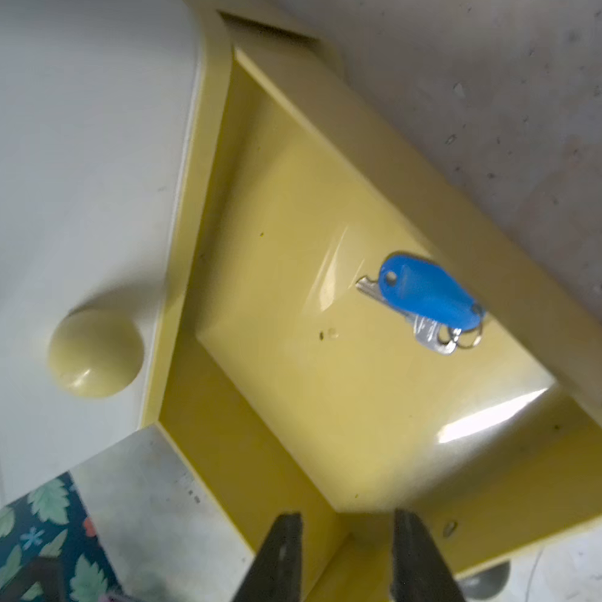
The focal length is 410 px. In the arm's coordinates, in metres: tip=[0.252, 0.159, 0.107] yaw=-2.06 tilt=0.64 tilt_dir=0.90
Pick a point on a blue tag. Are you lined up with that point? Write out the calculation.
Blue tag: at (424, 302)
Going straight down, the gripper lands at: (480, 360)
Error right in the image ≈ -0.023 m
Error up in the image ≈ 0.023 m
Image right, in the arm's axes = (cos(yaw), sin(yaw)) = (cos(-2.06), sin(-2.06)) = (-0.470, -0.883)
Image up, in the arm's axes = (-sin(yaw), cos(yaw)) = (0.883, -0.470)
Move = error right * image right + error up * image up = -0.023 * (-0.470, -0.883) + 0.023 * (0.883, -0.470) = (0.031, 0.009) m
Target = tip + move = (0.252, 0.159) + (0.031, 0.009) = (0.283, 0.168) m
Length of the move = sqrt(0.031^2 + 0.009^2) = 0.032 m
Lined up (within 0.02 m)? 0.032 >= 0.02, so no
